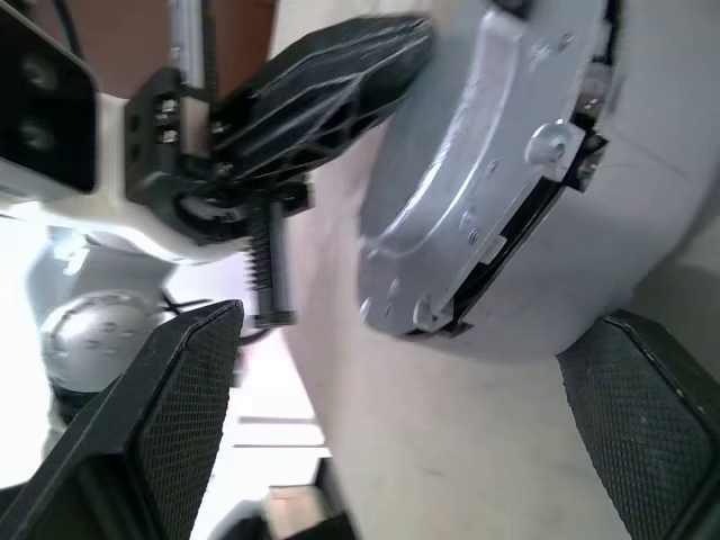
Along the viewing direction, how far away is the housing at <563, 270>? Use centimeters. Return JSON.
=> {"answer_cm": 7.5}
Okay, point <169, 431> versus point <455, 106>: which one's closer to the camera? Return JSON.
=> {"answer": "point <169, 431>"}
Is it the case that point <543, 33> lies farther from the camera than point <360, 46>? Return JSON.
=> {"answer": false}
What's the range from the camera to point <497, 70>? Use centimeters. Return JSON.
=> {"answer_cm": 7.9}
Depth estimate for point <645, 354>, please. Use centimeters. Return JSON.
=> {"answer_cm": 6.9}
